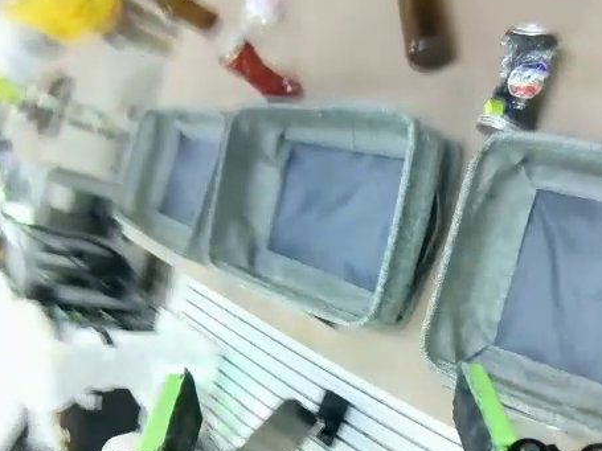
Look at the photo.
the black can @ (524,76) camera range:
42.6 centimeters
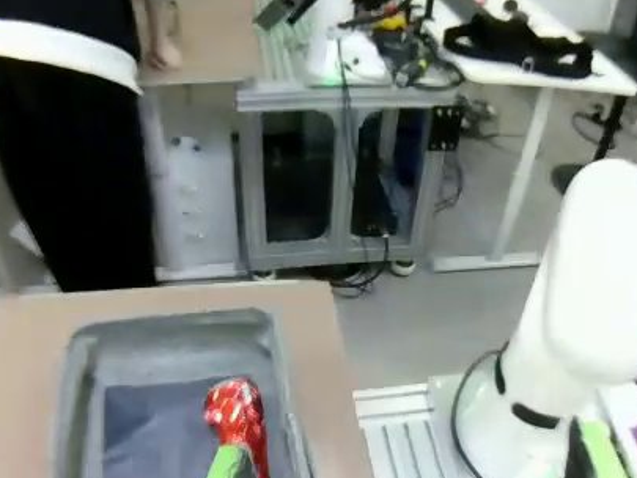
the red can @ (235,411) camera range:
51.6 centimeters
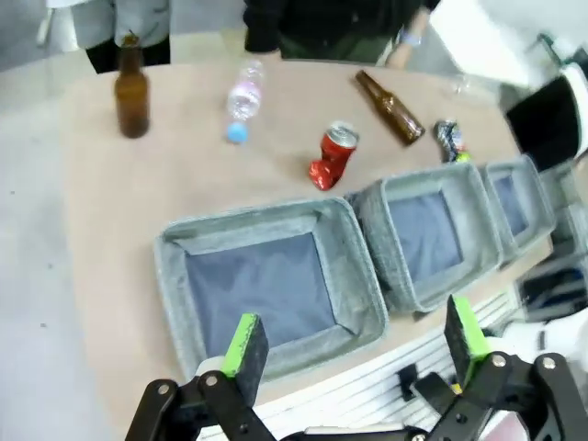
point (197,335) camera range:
41.6 centimeters
